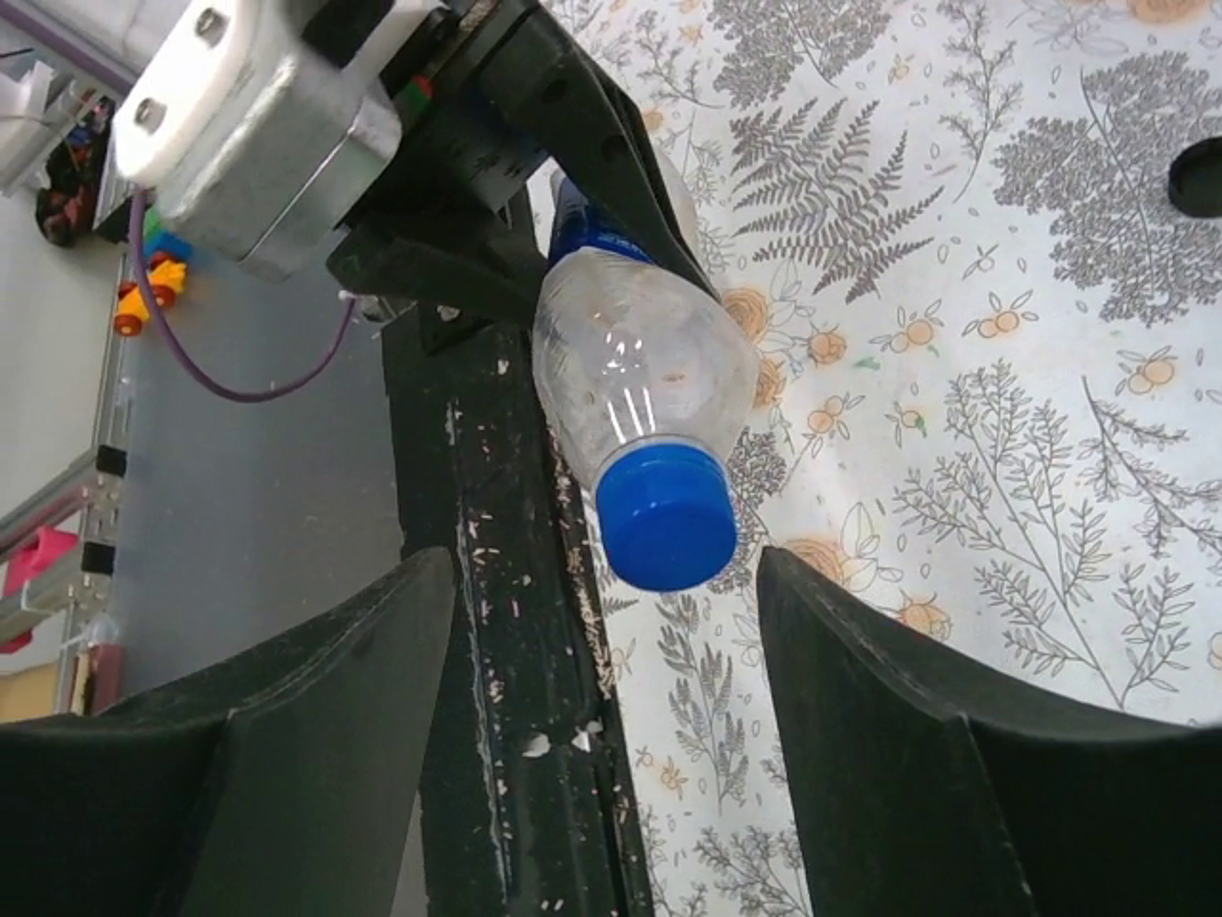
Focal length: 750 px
A grasp on the blue cap at (663, 505) requires a jaw opening of about 0.028 m.
Of the two, the blue Pepsi label at (583, 228) and the blue cap at (663, 505), the one nearest the camera is the blue cap.
The 3D distance between the blue cap at (663, 505) and the blue Pepsi label at (583, 228) comes to 0.114 m.
